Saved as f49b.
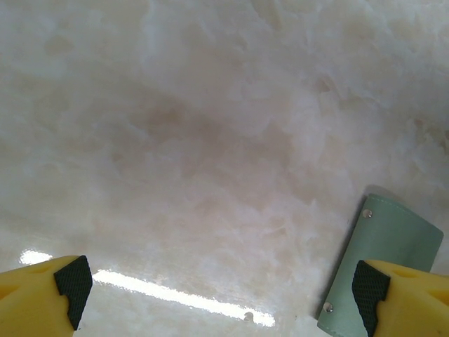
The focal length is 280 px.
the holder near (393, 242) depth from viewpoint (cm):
19.8
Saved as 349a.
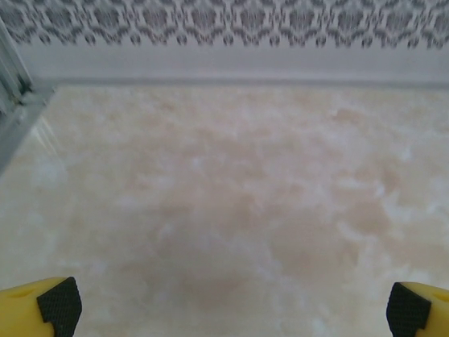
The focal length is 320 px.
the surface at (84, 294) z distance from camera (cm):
23.3
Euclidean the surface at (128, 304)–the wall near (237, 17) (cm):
33.8
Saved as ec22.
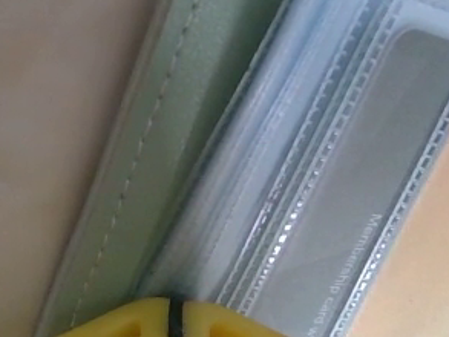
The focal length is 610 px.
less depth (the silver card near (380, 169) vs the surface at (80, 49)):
surface at (80, 49)
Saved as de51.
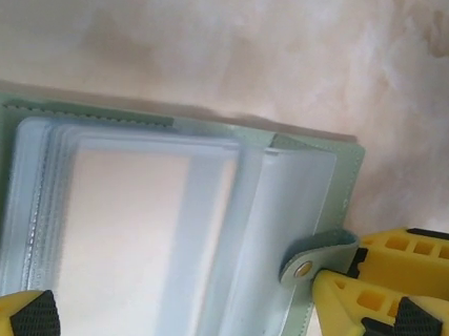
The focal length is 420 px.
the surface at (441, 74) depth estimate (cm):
21.9
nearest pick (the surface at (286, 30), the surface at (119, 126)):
surface at (119, 126)
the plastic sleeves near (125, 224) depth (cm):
12.4
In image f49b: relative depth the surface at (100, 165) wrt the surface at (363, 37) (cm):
-4.9
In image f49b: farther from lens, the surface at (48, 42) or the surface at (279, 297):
surface at (279, 297)
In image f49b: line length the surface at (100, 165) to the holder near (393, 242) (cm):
20.6
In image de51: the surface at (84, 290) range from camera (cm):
12.3
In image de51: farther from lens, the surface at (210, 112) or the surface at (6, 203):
surface at (210, 112)
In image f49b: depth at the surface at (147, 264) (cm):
16.7
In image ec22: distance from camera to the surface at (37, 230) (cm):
8.1
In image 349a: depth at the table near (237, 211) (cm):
28.2
